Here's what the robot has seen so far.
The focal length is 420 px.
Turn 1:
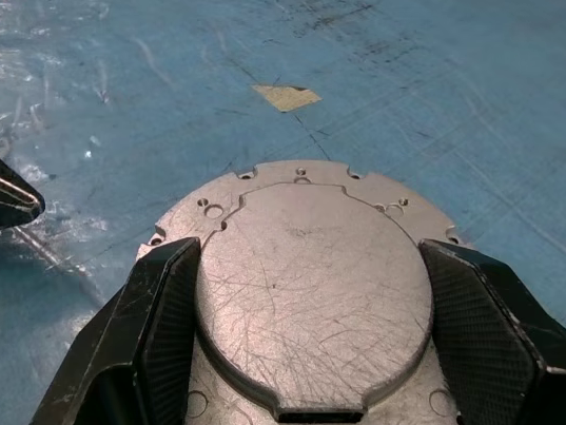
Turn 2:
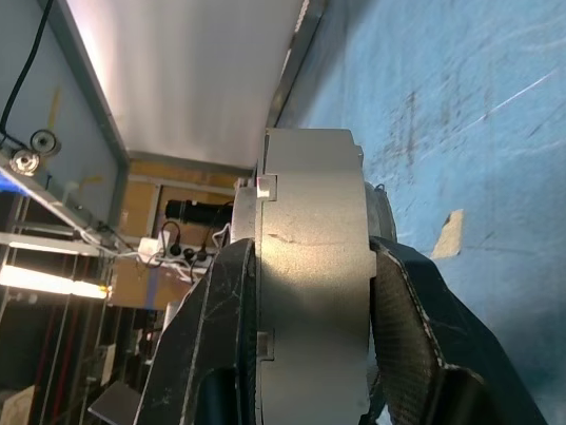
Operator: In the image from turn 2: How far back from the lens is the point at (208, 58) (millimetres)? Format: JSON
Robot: {"answer_mm": 908}
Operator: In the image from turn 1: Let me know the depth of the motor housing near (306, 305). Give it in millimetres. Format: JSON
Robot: {"answer_mm": 90}
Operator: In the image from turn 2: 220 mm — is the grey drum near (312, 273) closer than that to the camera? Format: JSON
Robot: {"answer": true}
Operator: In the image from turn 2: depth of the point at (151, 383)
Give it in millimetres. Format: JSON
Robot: {"answer_mm": 61}
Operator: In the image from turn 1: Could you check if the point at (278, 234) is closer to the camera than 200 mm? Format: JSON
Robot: {"answer": true}
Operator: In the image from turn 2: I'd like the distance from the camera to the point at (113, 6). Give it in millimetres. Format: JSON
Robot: {"answer_mm": 773}
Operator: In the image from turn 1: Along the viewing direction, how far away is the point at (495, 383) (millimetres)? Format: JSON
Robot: {"answer_mm": 72}
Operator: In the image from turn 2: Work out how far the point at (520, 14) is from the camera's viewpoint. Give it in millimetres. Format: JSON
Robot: {"answer_mm": 199}
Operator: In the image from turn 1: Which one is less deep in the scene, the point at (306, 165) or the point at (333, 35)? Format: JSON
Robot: {"answer": "point at (306, 165)"}
